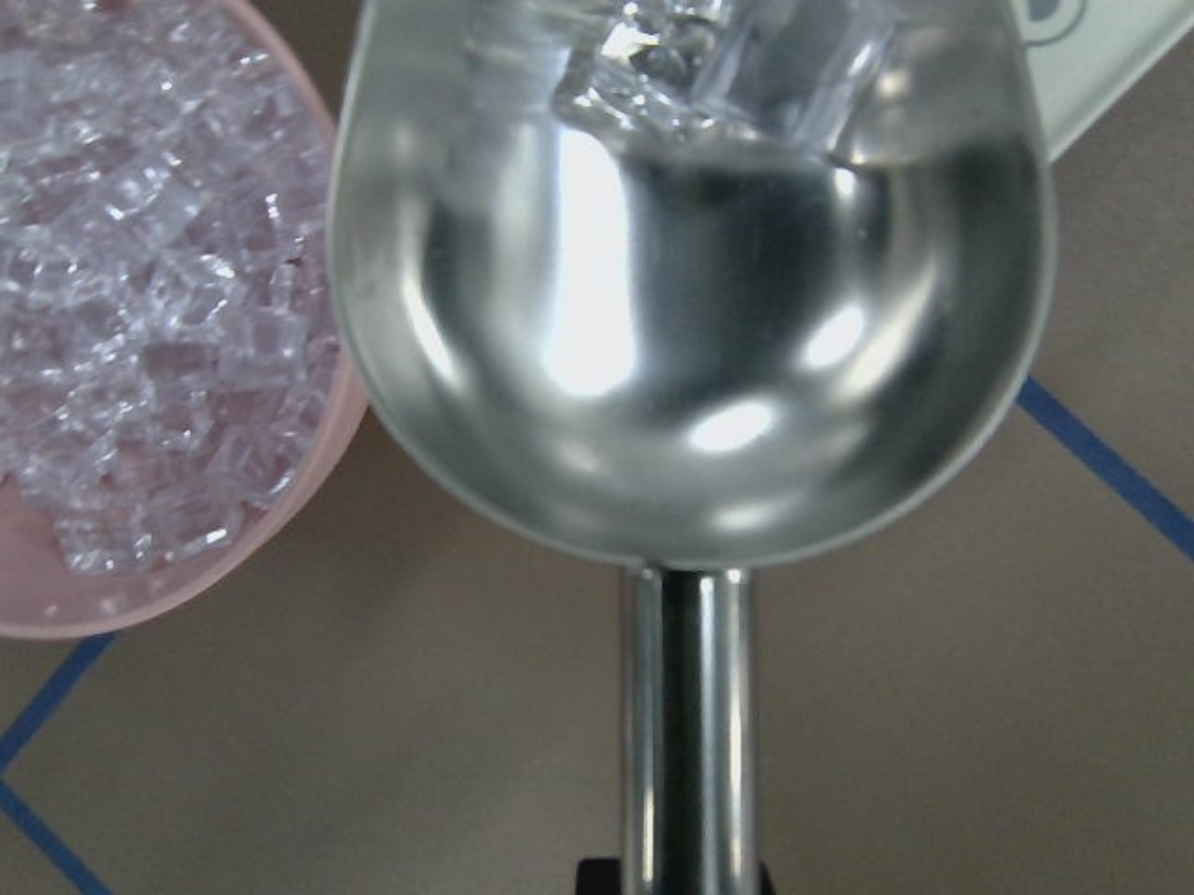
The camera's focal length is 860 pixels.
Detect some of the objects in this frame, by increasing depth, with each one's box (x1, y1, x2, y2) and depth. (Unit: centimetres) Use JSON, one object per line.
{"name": "pink bowl", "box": [0, 0, 366, 640], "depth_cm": 26.8}
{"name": "white plastic tray", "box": [1013, 0, 1194, 158], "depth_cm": 29.0}

